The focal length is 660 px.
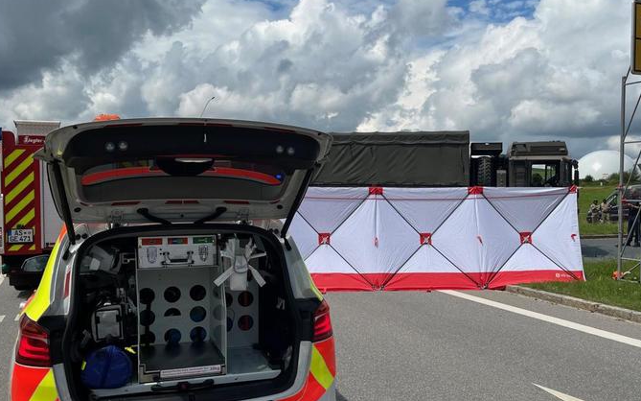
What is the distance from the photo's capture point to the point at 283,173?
3987mm

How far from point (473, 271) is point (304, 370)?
8.86m

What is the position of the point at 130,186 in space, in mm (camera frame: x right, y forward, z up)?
(-1098, 3875, 81)

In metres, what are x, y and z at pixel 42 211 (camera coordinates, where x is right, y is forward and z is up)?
(-4.66, 11.29, -0.18)

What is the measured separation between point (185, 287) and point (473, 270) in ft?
28.0

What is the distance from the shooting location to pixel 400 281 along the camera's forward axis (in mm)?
11850

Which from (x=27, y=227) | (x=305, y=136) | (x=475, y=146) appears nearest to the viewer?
(x=305, y=136)

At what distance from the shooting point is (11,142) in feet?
36.8

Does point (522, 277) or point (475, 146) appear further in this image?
point (475, 146)

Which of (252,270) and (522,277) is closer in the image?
(252,270)

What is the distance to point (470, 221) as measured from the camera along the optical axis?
40.3 ft

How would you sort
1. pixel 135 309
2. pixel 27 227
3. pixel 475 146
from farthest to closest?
pixel 475 146, pixel 27 227, pixel 135 309

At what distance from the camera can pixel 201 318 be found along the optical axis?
4.41 m

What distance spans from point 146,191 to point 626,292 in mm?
8580

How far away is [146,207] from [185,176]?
34 centimetres

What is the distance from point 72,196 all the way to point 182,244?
0.68m

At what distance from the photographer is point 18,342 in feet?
11.1

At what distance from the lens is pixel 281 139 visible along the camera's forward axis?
346cm

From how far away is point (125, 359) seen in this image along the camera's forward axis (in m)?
3.65

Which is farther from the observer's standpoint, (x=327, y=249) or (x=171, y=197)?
(x=327, y=249)

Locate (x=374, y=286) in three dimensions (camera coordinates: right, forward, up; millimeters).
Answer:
(961, 11777, -1533)

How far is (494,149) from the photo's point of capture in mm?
17120

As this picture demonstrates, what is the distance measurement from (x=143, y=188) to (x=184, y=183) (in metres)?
0.23
